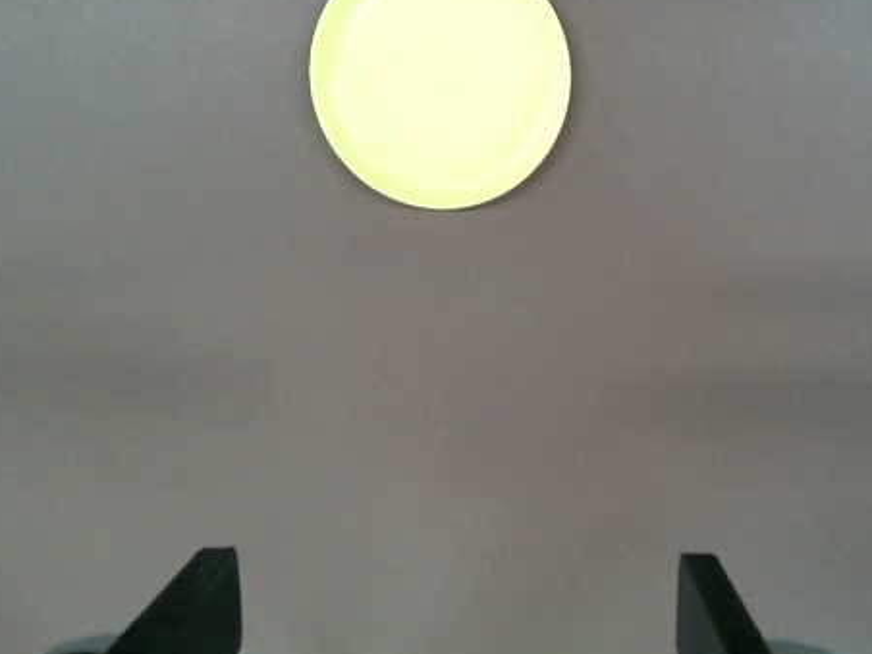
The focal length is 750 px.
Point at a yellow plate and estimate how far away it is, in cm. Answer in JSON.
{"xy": [440, 64], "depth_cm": 54.2}
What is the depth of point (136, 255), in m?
0.578
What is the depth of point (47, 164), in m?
0.561
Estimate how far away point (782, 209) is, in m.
0.570
